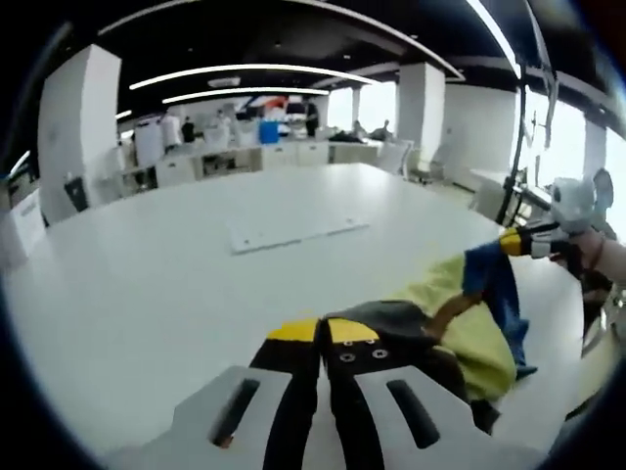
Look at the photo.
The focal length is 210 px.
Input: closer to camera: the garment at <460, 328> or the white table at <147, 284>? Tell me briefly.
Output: I'd say the garment.
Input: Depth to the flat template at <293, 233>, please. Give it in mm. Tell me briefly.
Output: Estimated at 401 millimeters.
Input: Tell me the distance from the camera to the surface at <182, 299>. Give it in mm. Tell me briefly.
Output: Estimated at 230 millimeters.
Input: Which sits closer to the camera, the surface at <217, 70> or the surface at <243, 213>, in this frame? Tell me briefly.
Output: The surface at <243, 213> is closest.
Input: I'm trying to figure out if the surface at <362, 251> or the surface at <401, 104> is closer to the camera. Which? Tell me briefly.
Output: It's the surface at <362, 251>.
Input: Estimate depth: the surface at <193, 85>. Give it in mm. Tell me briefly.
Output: Depth: 4018 millimeters.
